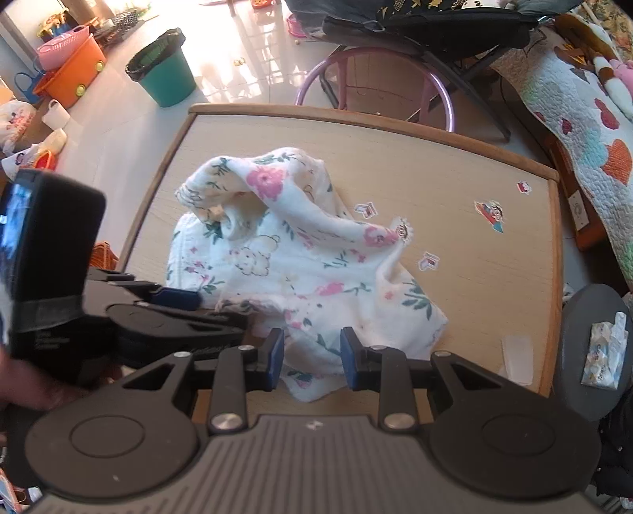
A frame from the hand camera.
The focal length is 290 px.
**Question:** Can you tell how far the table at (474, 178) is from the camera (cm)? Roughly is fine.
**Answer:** Estimated at 28 centimetres.

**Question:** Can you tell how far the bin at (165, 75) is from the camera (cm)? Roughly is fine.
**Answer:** Estimated at 84 centimetres.

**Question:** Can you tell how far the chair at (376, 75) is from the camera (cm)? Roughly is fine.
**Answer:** Estimated at 59 centimetres.

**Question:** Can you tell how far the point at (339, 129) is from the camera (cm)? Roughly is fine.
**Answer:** Estimated at 31 centimetres.

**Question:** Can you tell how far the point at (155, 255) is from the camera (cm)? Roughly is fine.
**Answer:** Estimated at 29 centimetres.

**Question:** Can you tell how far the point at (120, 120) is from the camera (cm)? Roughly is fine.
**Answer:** Estimated at 104 centimetres.

